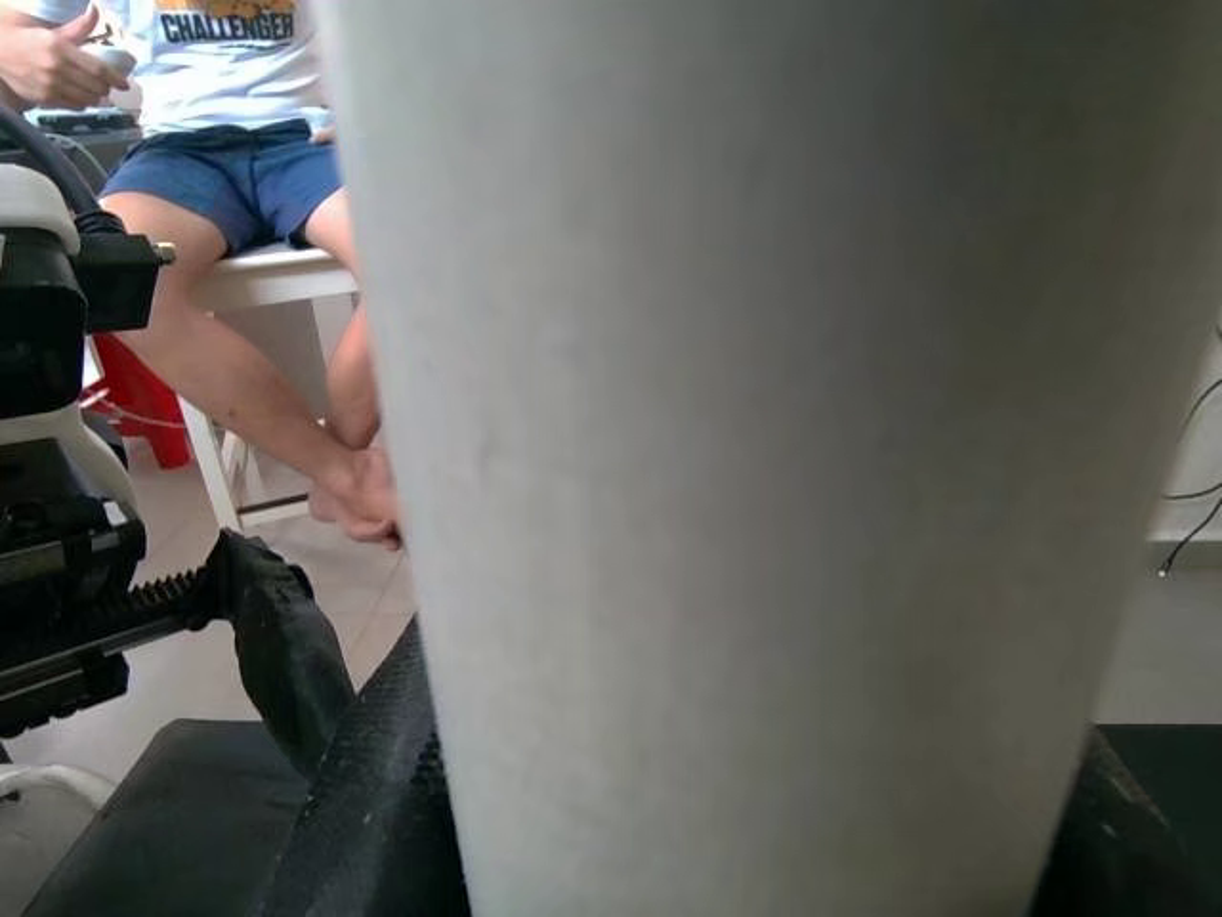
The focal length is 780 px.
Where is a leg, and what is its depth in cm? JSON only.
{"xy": [764, 419], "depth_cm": 4.6}
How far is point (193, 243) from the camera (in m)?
0.899
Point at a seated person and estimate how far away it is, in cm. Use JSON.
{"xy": [230, 191], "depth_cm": 94.5}
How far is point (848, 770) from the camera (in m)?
0.055
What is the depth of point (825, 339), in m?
0.044
